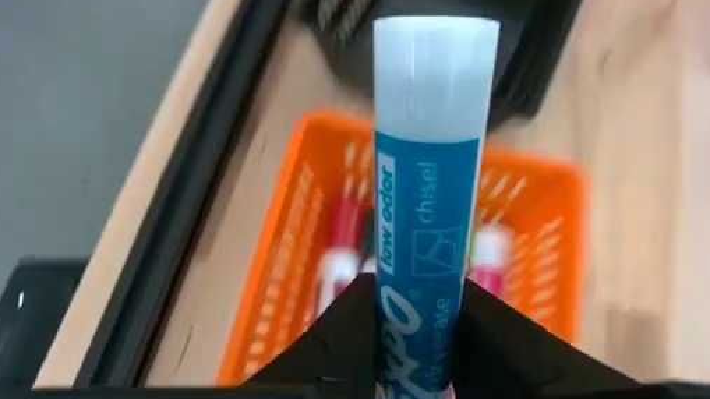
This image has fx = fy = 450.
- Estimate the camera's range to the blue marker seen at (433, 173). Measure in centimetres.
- ~7.0 centimetres
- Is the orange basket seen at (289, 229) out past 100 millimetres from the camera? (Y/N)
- Y
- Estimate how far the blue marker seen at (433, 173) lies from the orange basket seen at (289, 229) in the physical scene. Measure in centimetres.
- ~11.1 centimetres
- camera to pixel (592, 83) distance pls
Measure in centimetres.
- ~24.8 centimetres
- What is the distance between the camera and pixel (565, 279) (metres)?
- ~0.155 metres
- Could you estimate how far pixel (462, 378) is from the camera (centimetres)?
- ~8.3 centimetres
